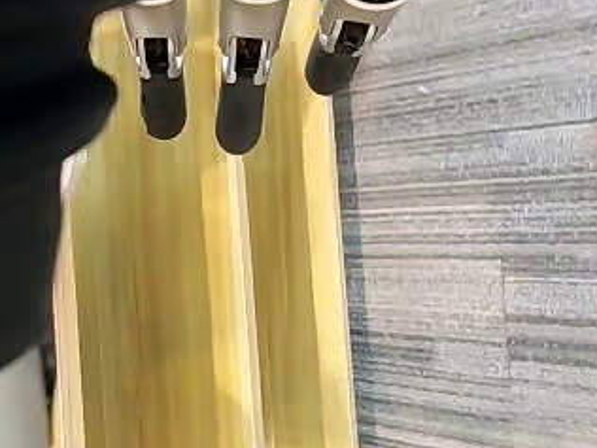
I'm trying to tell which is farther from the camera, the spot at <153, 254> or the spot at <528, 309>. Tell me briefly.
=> It's the spot at <528, 309>.
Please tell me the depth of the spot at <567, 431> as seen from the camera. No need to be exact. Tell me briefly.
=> It's roughly 23 inches from the lens.
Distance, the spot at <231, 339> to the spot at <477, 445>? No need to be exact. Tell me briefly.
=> I'd say 13 inches.
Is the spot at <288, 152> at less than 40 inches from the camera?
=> Yes.
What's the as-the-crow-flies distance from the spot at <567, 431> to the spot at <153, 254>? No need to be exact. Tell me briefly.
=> 16 inches
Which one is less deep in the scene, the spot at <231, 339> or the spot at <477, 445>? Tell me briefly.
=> Going with the spot at <231, 339>.
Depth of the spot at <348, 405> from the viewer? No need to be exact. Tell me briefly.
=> Estimated at 23 inches.
